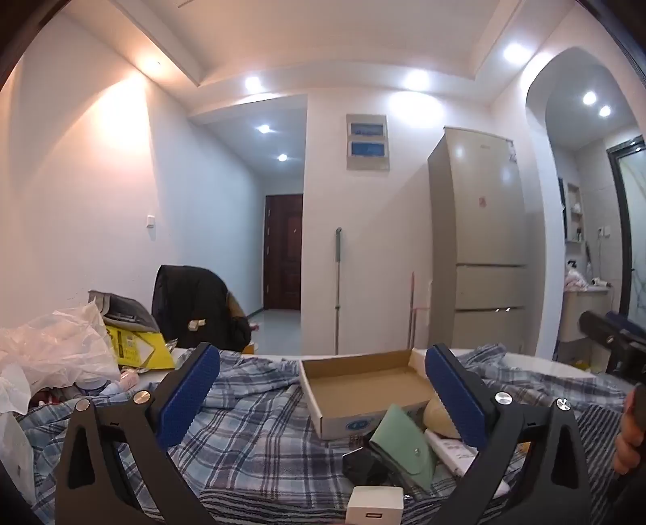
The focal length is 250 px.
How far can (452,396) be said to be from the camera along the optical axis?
77 mm

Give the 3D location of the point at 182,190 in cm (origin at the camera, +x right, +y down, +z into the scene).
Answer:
(-137.2, -79.8, 205.2)

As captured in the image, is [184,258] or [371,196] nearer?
[371,196]

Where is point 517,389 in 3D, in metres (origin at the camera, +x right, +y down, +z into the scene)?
(0.326, 0.196, 0.285)

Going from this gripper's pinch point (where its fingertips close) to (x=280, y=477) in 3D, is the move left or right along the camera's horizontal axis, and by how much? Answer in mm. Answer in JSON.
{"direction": "left", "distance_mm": 44}

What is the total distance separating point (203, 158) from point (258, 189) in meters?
1.835

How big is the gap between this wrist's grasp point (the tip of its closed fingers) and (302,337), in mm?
1695

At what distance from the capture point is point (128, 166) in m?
1.300

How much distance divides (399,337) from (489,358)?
130.9 cm

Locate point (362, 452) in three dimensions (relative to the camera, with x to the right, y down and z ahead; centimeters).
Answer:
(4.0, 18.3, 20.2)

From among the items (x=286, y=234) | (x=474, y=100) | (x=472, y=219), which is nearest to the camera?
(x=472, y=219)

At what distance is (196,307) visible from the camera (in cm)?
134.1

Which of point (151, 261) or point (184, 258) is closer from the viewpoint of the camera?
point (151, 261)

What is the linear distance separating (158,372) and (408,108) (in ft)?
7.401

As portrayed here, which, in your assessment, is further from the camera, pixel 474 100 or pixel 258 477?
pixel 474 100

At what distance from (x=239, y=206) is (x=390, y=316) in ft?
8.980

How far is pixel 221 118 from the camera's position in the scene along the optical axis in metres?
2.047

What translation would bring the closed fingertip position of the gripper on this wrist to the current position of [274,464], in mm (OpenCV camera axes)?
(-53, 176, 79)

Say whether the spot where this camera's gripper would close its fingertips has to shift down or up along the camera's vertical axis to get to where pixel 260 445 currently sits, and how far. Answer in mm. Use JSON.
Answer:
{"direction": "down", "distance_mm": 166}

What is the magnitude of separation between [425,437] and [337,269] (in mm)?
1528

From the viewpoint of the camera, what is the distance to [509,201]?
1113 millimetres

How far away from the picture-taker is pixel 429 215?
165.8cm

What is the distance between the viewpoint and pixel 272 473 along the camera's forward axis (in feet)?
0.643

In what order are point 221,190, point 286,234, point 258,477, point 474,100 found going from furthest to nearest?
point 286,234
point 221,190
point 474,100
point 258,477

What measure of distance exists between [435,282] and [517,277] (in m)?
0.591

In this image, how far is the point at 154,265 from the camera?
1749 millimetres

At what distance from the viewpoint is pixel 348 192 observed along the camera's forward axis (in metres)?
1.727
